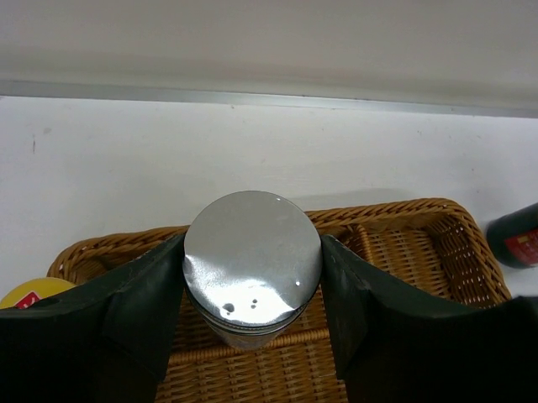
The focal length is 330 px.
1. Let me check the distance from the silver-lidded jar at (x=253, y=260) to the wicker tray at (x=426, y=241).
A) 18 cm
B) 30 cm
B)
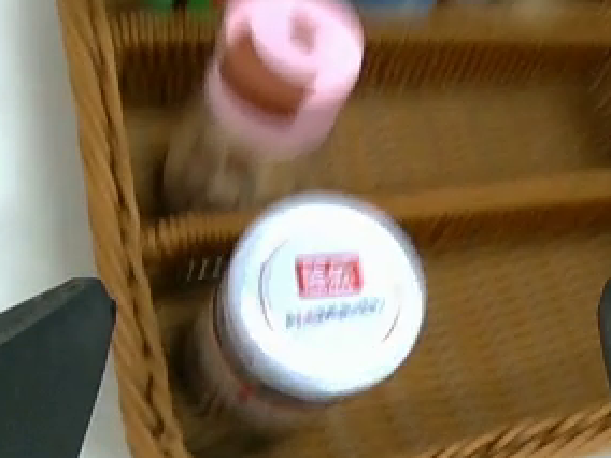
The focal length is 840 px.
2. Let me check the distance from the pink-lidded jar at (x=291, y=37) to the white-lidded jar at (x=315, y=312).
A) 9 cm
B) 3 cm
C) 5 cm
A)
